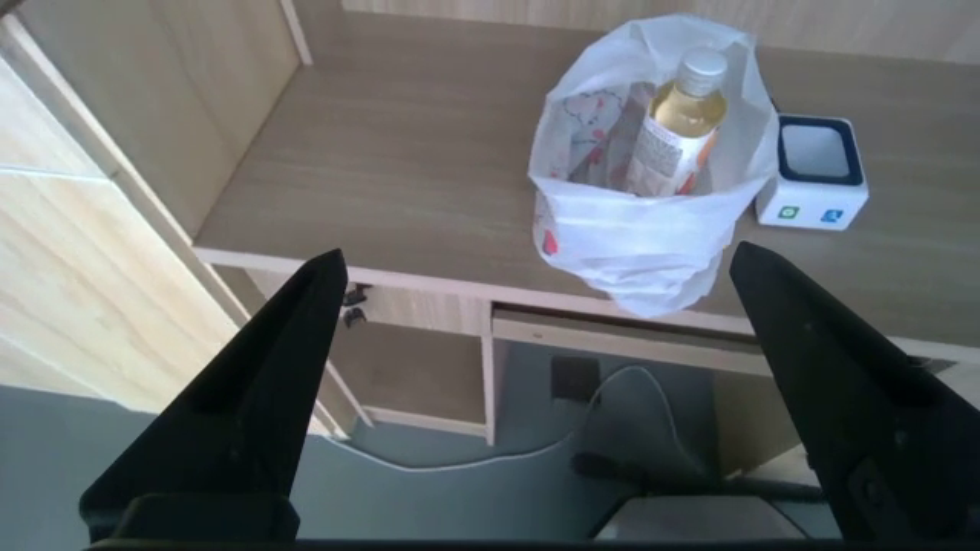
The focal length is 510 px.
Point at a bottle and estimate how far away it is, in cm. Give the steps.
Position in the image: (689, 106)
Opposite edges: (648, 111), (713, 137)
Size in pixels = √((713 − 648)² + (137 − 111)²) = 70 px
Real size ≈ 6.3 cm
Depth = focal length × real size / size in pixels = 510 × 6.3 / 70 = 45.9 cm
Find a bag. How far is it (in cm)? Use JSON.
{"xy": [640, 245], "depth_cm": 43.5}
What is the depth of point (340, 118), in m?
0.650
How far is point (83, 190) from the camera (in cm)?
45.7
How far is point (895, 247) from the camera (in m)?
0.546
